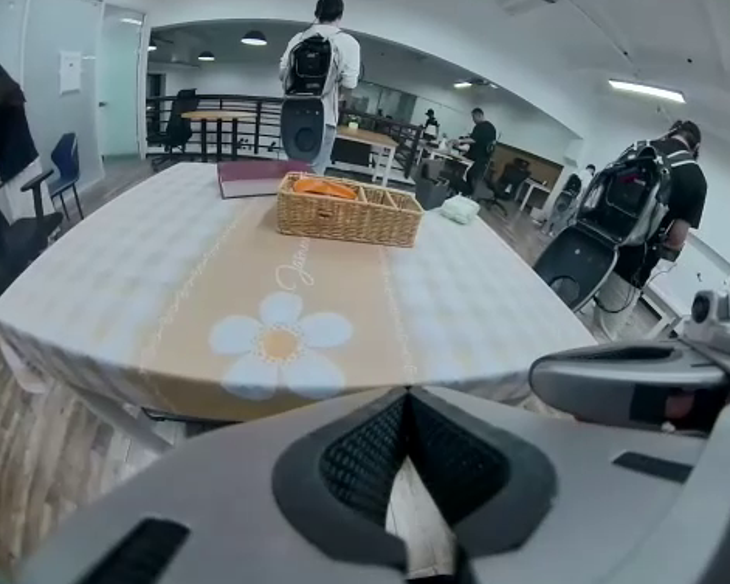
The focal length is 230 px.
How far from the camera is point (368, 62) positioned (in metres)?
3.308

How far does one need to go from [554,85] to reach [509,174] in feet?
6.640

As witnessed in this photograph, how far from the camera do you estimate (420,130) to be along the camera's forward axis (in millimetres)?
3331

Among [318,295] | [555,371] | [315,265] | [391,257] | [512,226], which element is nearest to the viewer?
[555,371]

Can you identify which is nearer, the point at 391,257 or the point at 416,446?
the point at 416,446

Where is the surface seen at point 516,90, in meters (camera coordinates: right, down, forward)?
(2.434, -3.442, 2.593)

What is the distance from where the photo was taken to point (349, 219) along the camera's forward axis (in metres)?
0.468

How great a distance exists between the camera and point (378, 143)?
2362 mm

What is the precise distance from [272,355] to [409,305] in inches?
8.62

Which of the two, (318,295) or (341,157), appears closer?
(318,295)

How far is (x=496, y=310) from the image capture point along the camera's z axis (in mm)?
408

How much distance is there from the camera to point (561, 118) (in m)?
2.757

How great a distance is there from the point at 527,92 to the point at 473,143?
1.588 metres

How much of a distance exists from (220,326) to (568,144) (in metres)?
6.203

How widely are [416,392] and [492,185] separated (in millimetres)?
4522

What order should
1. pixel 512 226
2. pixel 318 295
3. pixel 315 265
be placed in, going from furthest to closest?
pixel 512 226, pixel 315 265, pixel 318 295

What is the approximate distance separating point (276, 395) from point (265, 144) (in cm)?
429.0

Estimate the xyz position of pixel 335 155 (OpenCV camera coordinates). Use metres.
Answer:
(-0.541, -2.206, 3.490)

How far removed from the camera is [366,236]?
499 mm

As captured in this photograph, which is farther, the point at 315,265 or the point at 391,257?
the point at 391,257

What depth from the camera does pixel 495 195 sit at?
141.39 inches

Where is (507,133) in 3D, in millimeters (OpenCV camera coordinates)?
(3007, -3485, 3831)

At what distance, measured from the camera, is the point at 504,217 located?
3.756m
